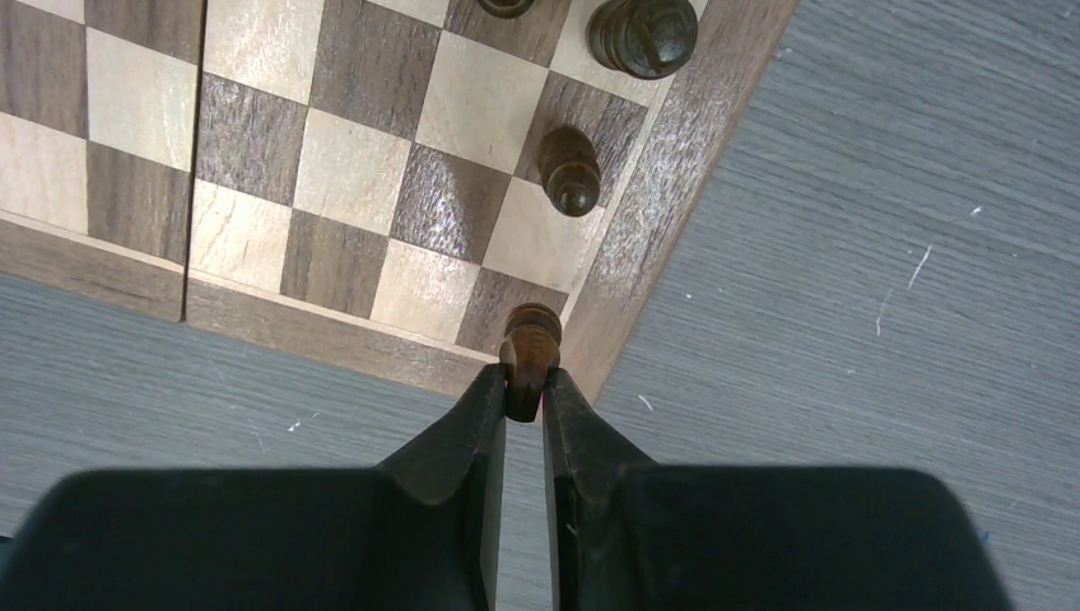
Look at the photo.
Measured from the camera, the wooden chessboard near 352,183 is 162 mm away.
